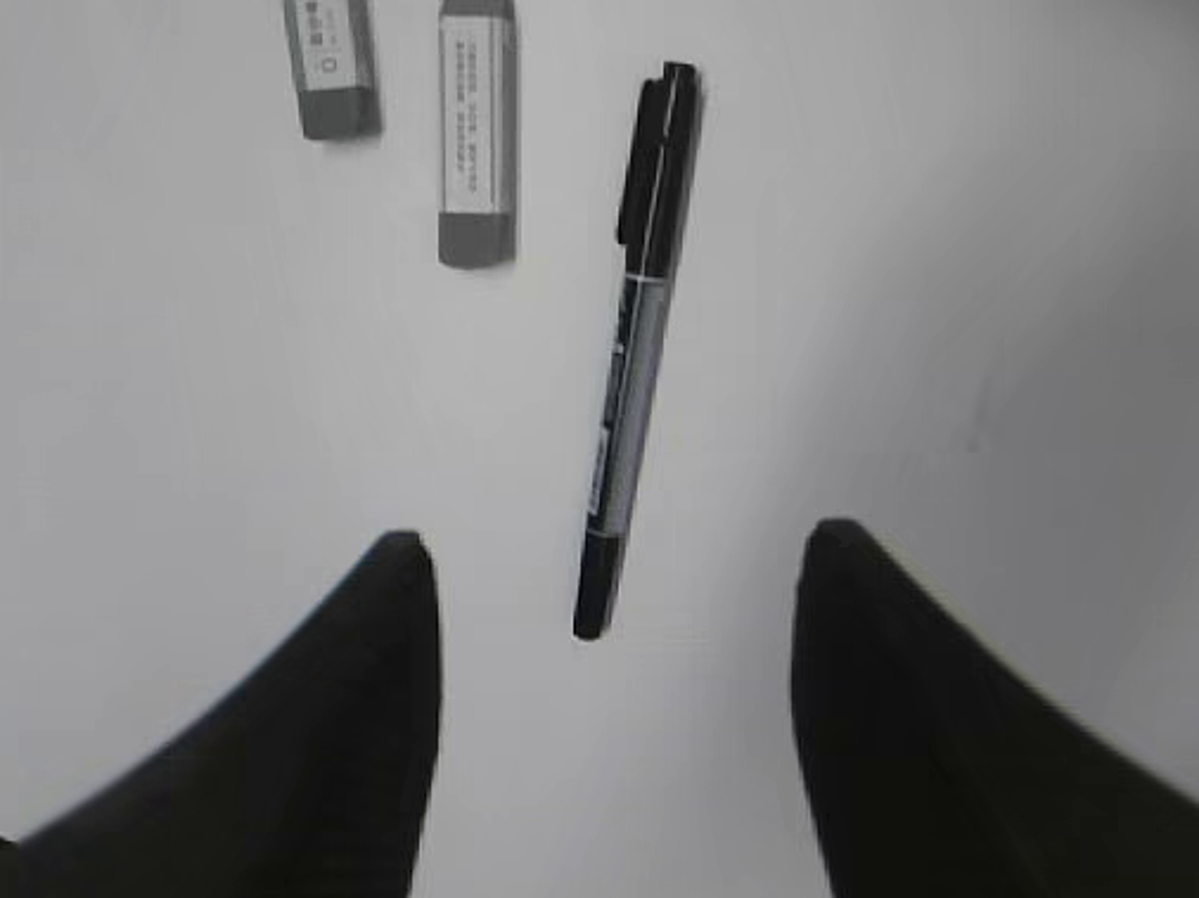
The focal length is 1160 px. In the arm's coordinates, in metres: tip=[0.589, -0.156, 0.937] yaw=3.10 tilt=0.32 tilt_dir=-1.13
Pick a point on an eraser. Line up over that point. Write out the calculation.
Eraser: pixel (475, 231)
Going straight down, the gripper lands at: (708, 379)
Error right in the picture ≈ -0.055 m
Error up in the picture ≈ 0.036 m
Picture right, in the arm's axes = (cos(yaw), sin(yaw)) = (cos(3.10), sin(3.10)) = (-0.999, 0.042)
Picture up, in the arm's axes = (-sin(yaw), cos(yaw)) = (-0.042, -0.999)
Move = error right · picture right + error up · picture up = -0.055 · (-0.999, 0.042) + 0.036 · (-0.042, -0.999) = (0.053, -0.038) m
Target = tip + move = (0.589, -0.156) + (0.053, -0.038) = (0.642, -0.194) m
Length of the move = √(0.053² + (-0.038)²) = 0.065 m
Already lined up (within 0.02 m)? 0.065 ≥ 0.02, so no
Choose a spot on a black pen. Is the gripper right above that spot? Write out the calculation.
Black pen: pixel (669, 100)
Going straight down, the gripper lands at: (708, 379)
Error right in the picture ≈ -0.010 m
Error up in the picture ≈ 0.065 m
Picture right, in the arm's axes = (cos(yaw), sin(yaw)) = (cos(3.10), sin(3.10)) = (-0.999, 0.042)
Picture up, in the arm's axes = (-sin(yaw), cos(yaw)) = (-0.042, -0.999)
Move = error right · picture right + error up · picture up = -0.010 · (-0.999, 0.042) + 0.065 · (-0.042, -0.999) = (0.007, -0.065) m
Target = tip + move = (0.589, -0.156) + (0.007, -0.065) = (0.596, -0.221) m
Length of the move = √(0.007² + (-0.065)²) = 0.065 m
Lined up (within 0.02 m)? 0.065 ≥ 0.02, so no
